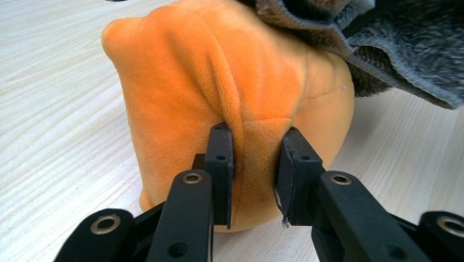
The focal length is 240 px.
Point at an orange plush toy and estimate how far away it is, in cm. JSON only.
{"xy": [219, 82], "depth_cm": 8.9}
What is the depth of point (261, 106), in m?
0.088
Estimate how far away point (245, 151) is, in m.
0.092
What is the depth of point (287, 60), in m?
0.091
